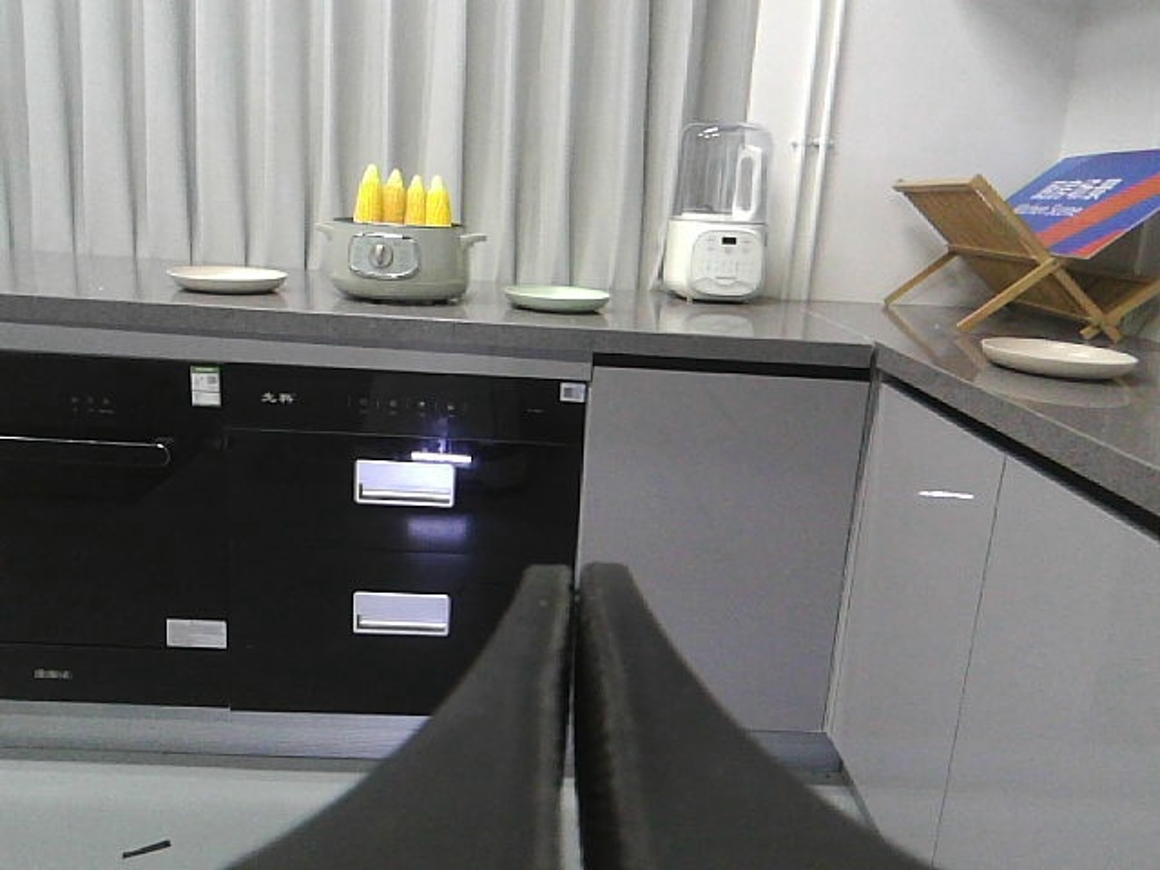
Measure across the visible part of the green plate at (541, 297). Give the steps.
Physical size ~ 17.9 cm
Endpoints: (506, 295), (607, 302)
Size in the image = sqrt((607 - 506)**2 + (302 - 295)**2) = 101 px
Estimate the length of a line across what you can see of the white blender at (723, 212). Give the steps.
Physical size ~ 20.9 cm
Endpoints: (672, 210), (765, 215)
Size in the image = sqrt((765 - 672)**2 + (215 - 210)**2) = 93 px
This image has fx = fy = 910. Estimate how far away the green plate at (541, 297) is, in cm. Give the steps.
Distance from the camera = focal length * physical size / size in the image = 910 * 17.9 / 101 = 161.3 cm
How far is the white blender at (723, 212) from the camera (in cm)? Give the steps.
Distance from the camera = focal length * physical size / size in the image = 910 * 20.9 / 93 = 204.5 cm
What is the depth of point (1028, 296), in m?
1.741
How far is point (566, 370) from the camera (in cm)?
147.3
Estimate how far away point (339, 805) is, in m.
0.065
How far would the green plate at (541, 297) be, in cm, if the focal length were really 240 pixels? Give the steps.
Distance from the camera = focal length * physical size / size in the image = 240 * 17.9 / 101 = 42.5 cm
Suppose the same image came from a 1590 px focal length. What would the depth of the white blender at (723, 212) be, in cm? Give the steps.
Distance from the camera = focal length * physical size / size in the image = 1590 * 20.9 / 93 = 357.3 cm
